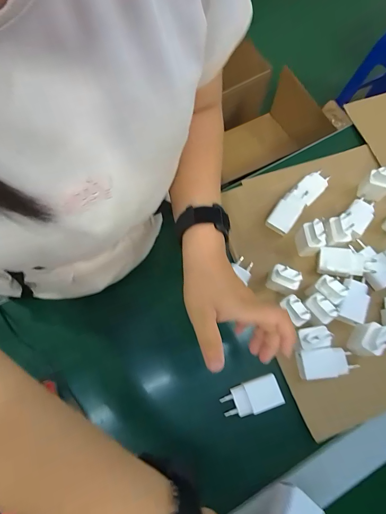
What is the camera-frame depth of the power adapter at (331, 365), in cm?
42.2
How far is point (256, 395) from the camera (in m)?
0.40
